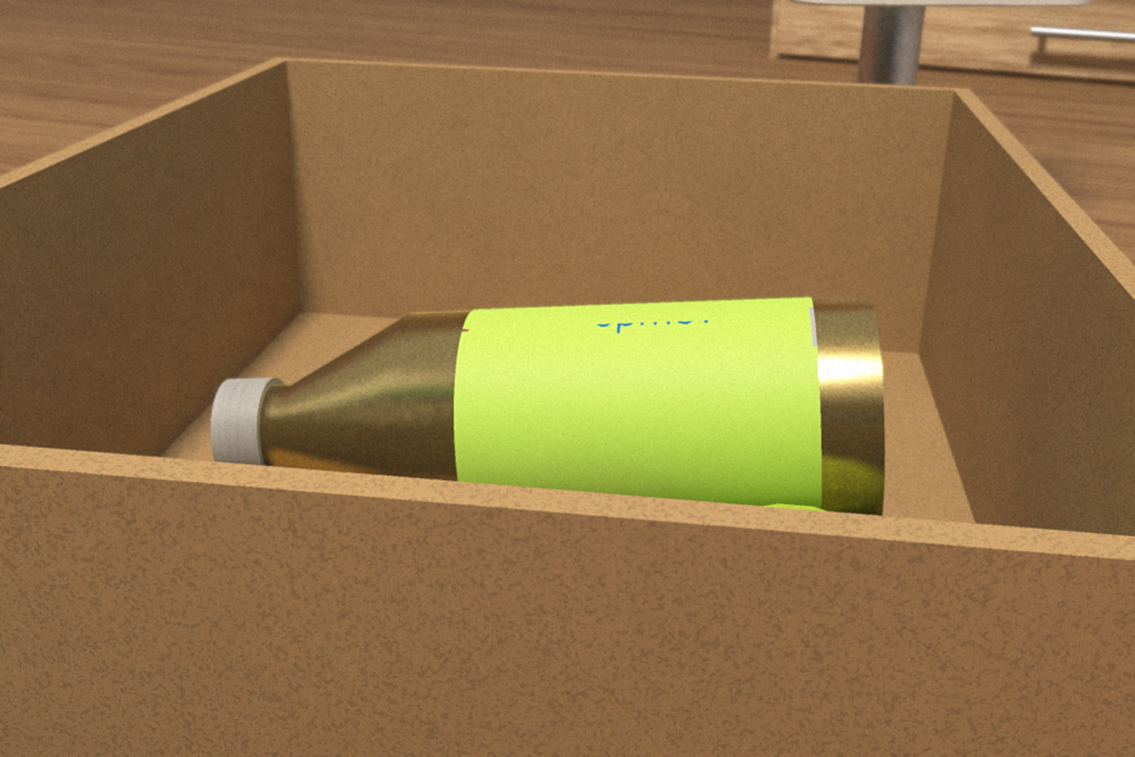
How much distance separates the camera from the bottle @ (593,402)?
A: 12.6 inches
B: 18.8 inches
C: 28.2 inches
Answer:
A: 12.6 inches
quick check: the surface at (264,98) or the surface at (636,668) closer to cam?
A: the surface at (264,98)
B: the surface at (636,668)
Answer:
B: the surface at (636,668)
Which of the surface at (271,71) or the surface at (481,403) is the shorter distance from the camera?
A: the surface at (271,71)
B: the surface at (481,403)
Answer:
B: the surface at (481,403)
